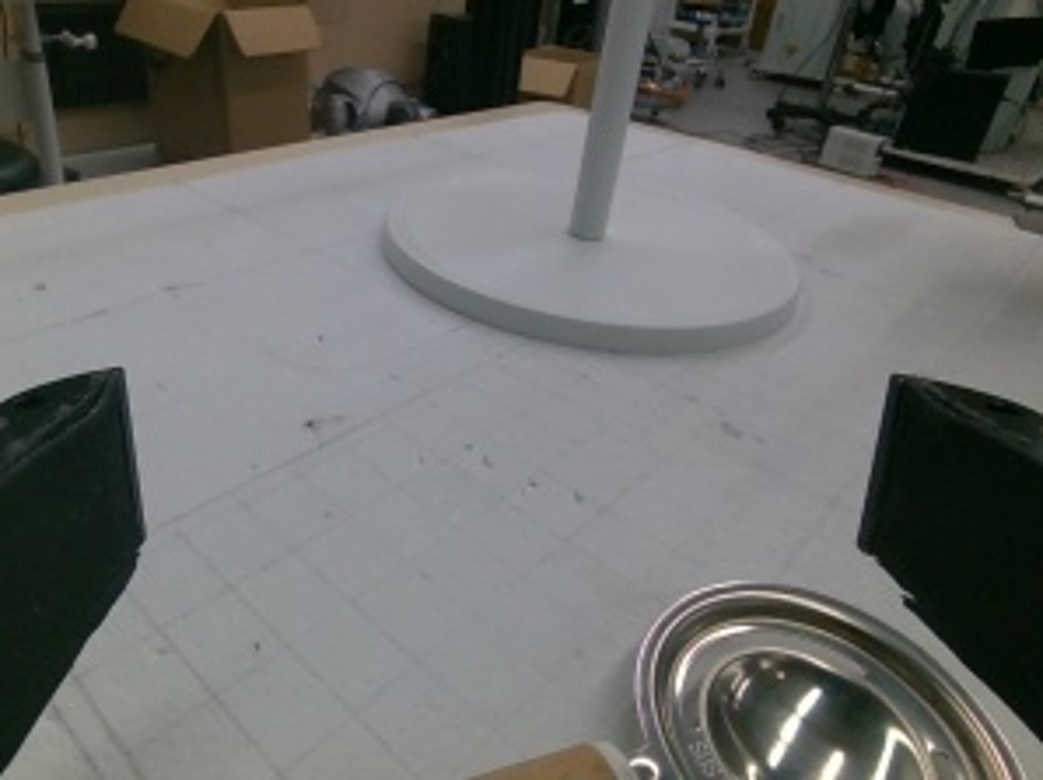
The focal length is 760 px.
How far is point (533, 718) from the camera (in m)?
0.165
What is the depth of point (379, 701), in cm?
16.6
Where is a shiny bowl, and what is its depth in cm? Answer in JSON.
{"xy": [785, 690], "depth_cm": 16.8}
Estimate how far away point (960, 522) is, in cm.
7.9
